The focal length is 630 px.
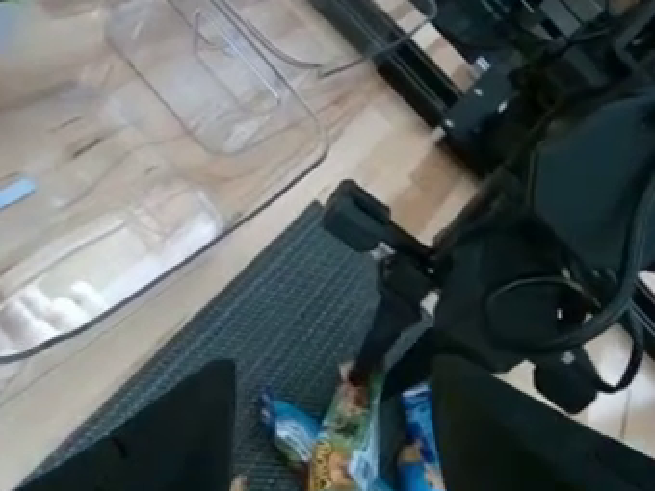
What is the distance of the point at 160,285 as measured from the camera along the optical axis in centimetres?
37.5

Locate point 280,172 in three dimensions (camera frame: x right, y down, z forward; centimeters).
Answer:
(-3.9, -5.8, 50.1)

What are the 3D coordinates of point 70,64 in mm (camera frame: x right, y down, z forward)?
(-180, -126, 428)

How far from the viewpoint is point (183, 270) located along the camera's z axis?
39.3 cm

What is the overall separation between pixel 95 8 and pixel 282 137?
0.572 ft

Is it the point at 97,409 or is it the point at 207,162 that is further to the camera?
the point at 207,162

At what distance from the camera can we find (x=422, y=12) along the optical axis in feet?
2.610

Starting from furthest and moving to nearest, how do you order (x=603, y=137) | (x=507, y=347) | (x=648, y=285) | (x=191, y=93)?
(x=648, y=285) > (x=191, y=93) > (x=507, y=347) > (x=603, y=137)

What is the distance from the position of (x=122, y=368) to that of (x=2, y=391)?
63 millimetres

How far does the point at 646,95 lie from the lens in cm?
24.9

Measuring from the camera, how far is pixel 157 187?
0.415 metres

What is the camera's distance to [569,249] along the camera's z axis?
0.852 feet

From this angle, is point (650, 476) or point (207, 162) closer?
point (650, 476)

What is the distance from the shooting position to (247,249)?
0.434 m

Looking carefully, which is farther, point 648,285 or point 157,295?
point 648,285

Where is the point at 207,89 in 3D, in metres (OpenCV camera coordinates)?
(-0.092, -0.117, 0.473)

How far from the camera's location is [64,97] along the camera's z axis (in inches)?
16.18

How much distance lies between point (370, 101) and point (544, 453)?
1.946 feet

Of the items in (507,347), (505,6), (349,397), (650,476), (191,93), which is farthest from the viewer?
(505,6)

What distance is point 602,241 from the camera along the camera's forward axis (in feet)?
0.846

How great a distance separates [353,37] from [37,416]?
519 millimetres

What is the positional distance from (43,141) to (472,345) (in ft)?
0.929

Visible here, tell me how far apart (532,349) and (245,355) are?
0.173 metres
